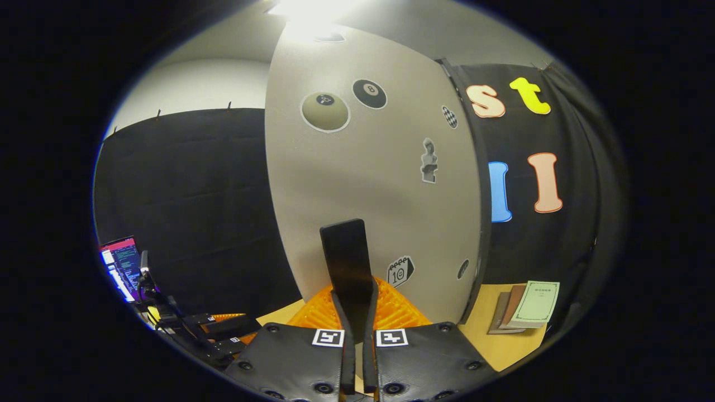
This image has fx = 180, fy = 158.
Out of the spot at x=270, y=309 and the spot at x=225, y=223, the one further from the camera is the spot at x=270, y=309.
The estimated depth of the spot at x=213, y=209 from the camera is 79.3 cm.
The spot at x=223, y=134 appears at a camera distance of 78.7 cm.
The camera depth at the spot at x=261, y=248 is 101.4 cm.
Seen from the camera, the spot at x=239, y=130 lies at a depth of 86.3 cm.
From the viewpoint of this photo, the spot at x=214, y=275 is 76.5 cm away.
